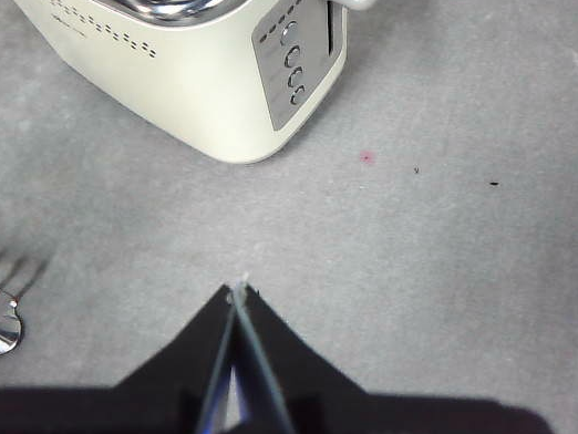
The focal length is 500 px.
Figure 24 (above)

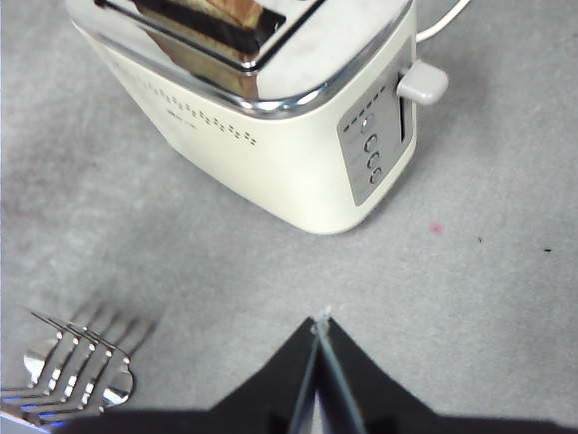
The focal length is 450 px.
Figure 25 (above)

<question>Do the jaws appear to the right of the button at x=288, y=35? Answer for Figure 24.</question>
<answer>nope</answer>
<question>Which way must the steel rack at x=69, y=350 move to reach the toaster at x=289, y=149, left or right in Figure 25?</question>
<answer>right</answer>
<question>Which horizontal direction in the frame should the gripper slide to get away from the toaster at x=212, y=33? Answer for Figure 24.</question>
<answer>right</answer>
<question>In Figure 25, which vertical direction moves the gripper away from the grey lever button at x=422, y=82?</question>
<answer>down</answer>
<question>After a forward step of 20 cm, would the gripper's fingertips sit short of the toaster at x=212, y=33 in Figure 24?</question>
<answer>nope</answer>
